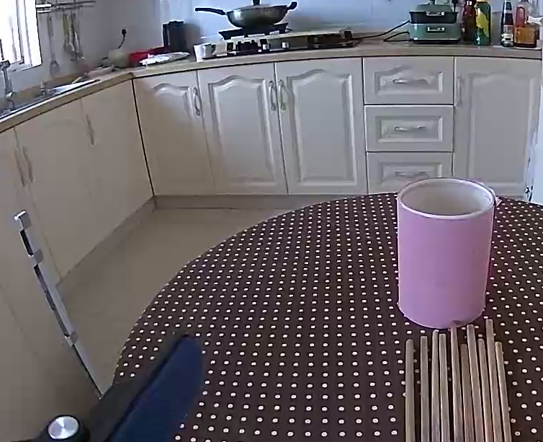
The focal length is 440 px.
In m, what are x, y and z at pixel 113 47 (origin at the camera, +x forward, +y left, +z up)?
(2.633, 1.081, 1.087)

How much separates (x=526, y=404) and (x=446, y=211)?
0.181 m

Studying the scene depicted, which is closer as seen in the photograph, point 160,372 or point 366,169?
point 160,372

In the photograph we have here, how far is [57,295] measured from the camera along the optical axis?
973 mm

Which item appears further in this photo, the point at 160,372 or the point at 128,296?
the point at 128,296

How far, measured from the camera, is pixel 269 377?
1.112 feet

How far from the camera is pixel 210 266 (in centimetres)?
50.4

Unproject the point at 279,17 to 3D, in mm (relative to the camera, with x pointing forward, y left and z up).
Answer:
(2085, 1, 1010)

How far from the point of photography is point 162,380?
9.5 centimetres

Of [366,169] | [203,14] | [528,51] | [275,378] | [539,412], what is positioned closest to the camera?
[539,412]

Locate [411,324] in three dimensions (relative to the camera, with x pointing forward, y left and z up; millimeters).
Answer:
(367, -119, -90)

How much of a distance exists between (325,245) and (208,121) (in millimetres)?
1755

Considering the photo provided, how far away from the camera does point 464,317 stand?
34.7 centimetres

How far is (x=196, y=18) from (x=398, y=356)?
2.489 m

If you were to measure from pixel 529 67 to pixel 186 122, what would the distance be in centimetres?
162.7

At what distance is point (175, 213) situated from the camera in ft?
7.776

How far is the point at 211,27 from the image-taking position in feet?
7.863

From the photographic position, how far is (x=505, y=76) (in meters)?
1.632

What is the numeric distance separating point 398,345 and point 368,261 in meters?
0.134

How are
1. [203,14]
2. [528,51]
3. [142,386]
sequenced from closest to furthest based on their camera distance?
[142,386] → [528,51] → [203,14]

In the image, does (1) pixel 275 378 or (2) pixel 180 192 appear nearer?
(1) pixel 275 378

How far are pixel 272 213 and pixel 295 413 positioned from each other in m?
1.901

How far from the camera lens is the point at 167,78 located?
210.7 centimetres
